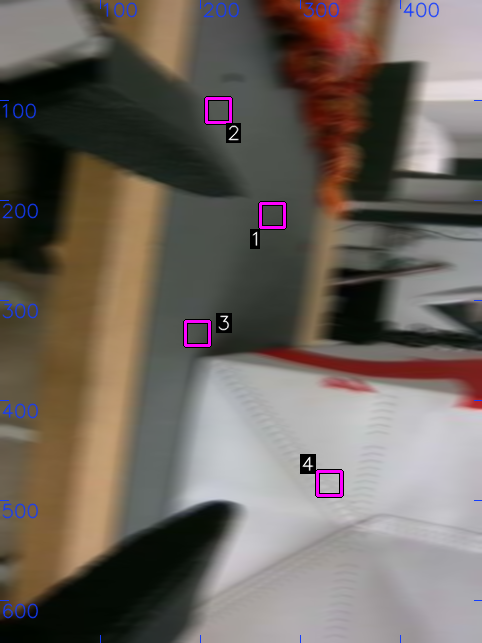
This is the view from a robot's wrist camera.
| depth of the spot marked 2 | 22.4 cm |
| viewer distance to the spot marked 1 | 34.9 cm |
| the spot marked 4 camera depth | 23.8 cm |
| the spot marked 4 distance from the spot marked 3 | 11.7 cm |
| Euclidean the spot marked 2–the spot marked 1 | 13.3 cm |
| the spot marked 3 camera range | 24.2 cm |
